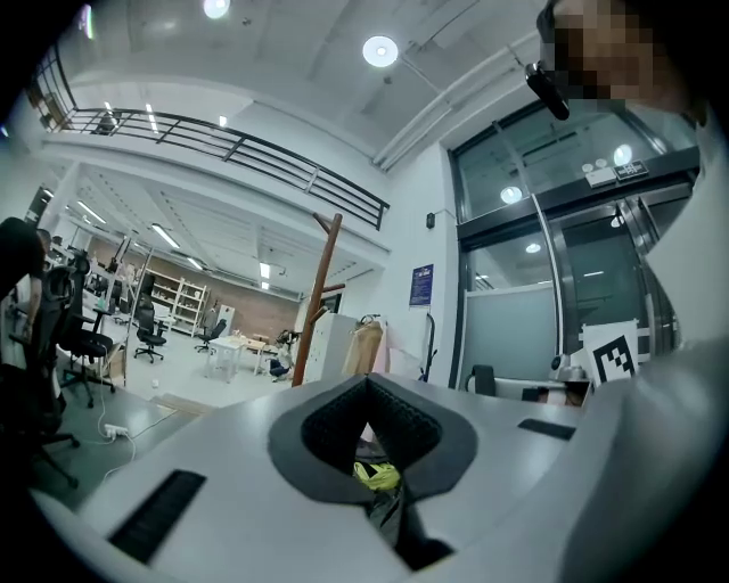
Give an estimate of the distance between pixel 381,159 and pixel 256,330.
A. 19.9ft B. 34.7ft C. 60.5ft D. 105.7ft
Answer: A. 19.9ft
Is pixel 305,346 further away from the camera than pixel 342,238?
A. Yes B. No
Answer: B. No
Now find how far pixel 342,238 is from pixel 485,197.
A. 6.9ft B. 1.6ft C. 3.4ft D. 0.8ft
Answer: A. 6.9ft
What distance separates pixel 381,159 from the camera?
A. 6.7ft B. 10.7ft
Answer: B. 10.7ft
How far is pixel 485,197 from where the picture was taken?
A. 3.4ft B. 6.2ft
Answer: B. 6.2ft
